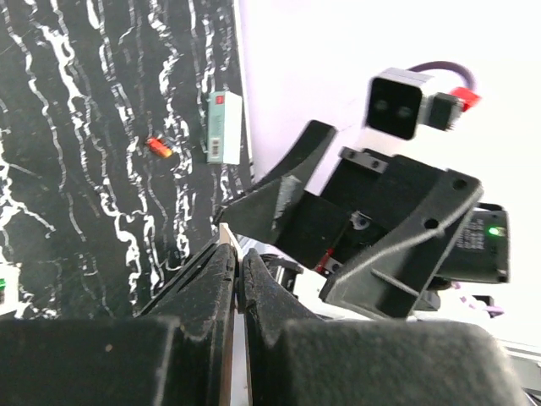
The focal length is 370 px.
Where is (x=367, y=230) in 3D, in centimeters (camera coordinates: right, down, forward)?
(6.8, 1.9, 26.4)

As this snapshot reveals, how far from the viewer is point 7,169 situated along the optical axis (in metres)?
0.280

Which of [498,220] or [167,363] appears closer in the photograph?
[167,363]

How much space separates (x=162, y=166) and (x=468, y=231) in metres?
0.357

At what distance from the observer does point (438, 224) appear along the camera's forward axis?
20.9 cm

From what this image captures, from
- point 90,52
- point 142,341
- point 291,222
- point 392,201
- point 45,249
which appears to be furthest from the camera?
point 90,52

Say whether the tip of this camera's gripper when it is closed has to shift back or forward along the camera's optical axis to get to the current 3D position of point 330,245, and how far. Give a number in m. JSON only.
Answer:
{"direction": "forward", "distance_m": 0.111}

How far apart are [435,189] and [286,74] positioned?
22.37 inches

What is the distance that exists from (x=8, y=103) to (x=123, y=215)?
0.559ft

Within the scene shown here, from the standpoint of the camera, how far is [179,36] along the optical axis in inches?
19.51

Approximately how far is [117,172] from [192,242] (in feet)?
0.650

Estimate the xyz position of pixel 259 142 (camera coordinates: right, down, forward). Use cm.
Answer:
(-2.5, -13.4, 81.2)

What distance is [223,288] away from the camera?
0.096 metres

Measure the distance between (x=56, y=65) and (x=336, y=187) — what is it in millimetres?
271

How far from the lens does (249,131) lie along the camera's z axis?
0.773 metres

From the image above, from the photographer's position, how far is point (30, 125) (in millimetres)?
296

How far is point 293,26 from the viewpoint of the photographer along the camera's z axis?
69.1 cm

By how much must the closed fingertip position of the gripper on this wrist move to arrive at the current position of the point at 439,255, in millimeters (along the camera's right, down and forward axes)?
(113, 12, 72)

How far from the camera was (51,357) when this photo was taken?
3.0cm

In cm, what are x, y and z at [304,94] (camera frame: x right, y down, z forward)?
(6.7, -21.5, 73.4)

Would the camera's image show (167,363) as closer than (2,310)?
Yes

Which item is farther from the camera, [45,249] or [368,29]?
[368,29]

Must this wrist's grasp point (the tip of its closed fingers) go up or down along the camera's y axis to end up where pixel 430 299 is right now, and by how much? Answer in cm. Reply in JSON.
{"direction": "down", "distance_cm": 7.6}

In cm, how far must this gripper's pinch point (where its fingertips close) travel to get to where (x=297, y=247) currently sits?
12.4

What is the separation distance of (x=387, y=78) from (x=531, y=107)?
499 millimetres

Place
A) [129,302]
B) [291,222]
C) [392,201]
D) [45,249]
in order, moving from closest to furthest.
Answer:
[392,201]
[291,222]
[45,249]
[129,302]

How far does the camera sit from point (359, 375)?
3.2 cm
